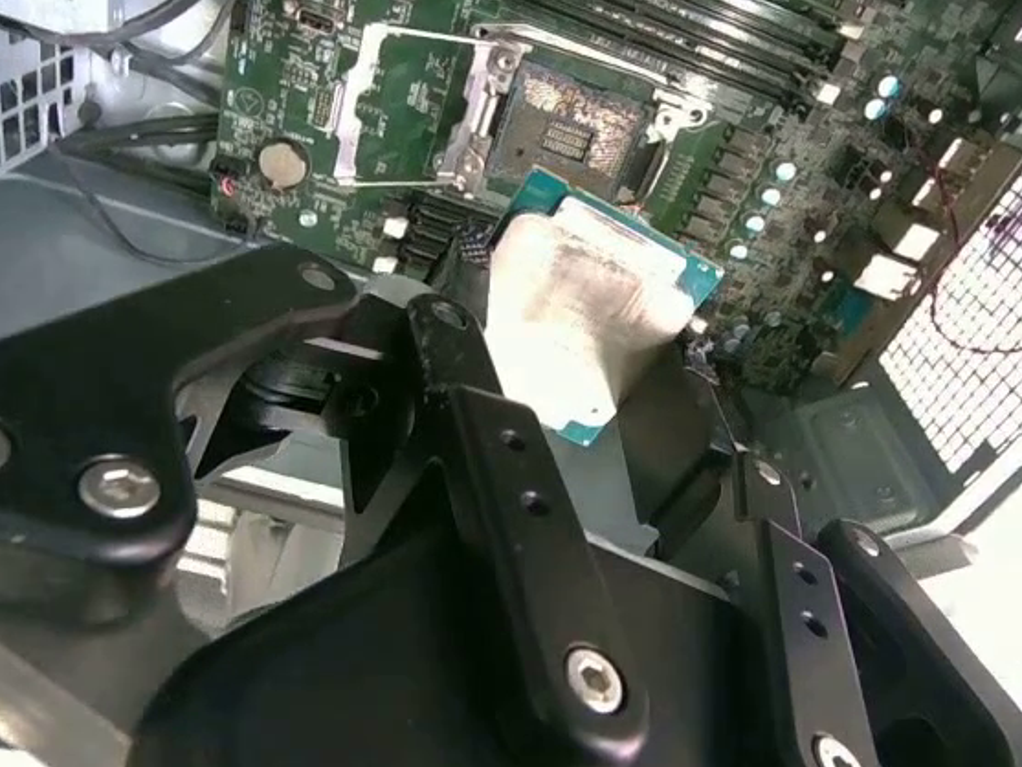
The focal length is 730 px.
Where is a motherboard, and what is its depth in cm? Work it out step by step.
Position in the image: (758, 90)
Endpoints: (217, 159), (984, 159)
Apparent size = 984 - 217 = 767 px
Actual size ≈ 32.1 cm
Depth = focal length · actual size / apparent size = 730 · 32.1 / 767 = 30.6 cm
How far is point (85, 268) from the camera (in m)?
0.283
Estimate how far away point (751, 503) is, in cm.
10.9
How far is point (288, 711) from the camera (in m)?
0.055
